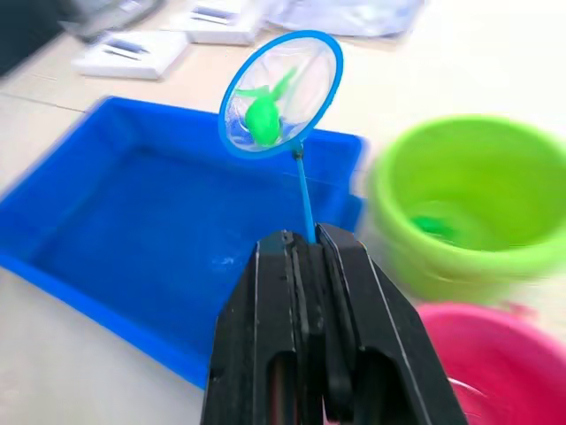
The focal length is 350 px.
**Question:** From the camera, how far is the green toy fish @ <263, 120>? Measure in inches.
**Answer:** 7.4 inches

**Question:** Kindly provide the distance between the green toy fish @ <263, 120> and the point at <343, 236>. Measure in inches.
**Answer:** 4.9 inches

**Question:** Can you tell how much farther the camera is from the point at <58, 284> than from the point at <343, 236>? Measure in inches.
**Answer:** 6.2 inches

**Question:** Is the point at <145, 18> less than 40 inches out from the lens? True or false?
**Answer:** True

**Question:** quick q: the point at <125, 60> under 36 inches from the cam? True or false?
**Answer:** True

